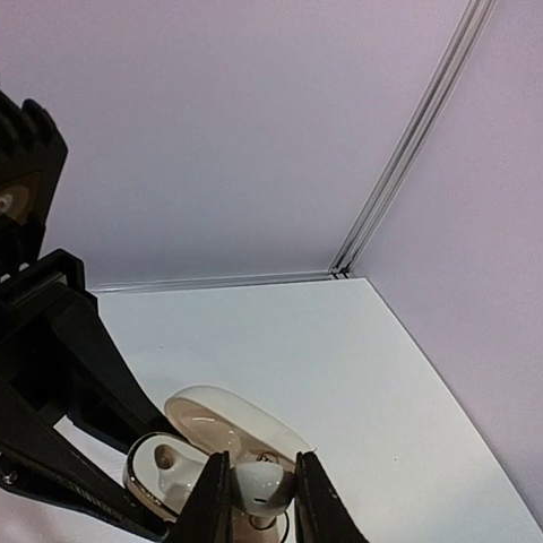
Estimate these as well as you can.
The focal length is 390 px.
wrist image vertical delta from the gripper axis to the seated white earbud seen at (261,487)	0.2 cm down.
